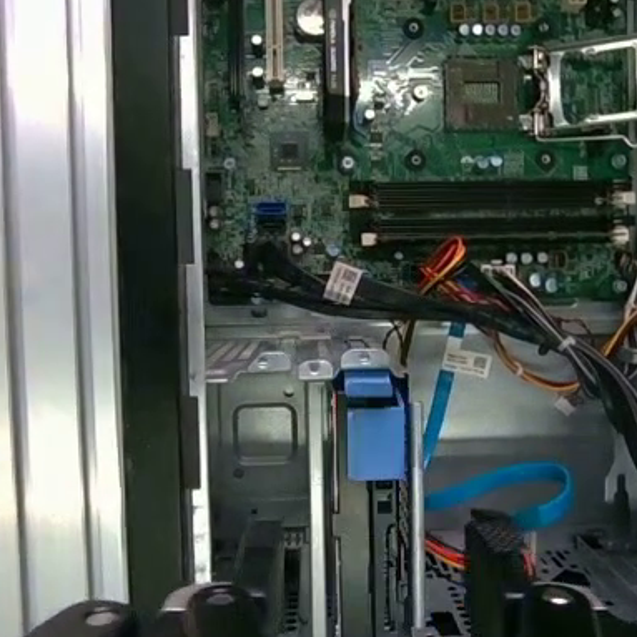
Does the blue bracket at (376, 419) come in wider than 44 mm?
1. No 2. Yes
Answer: 1.
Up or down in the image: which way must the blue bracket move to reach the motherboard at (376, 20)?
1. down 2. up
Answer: 2.
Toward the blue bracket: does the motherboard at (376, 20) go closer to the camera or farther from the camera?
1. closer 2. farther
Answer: 1.
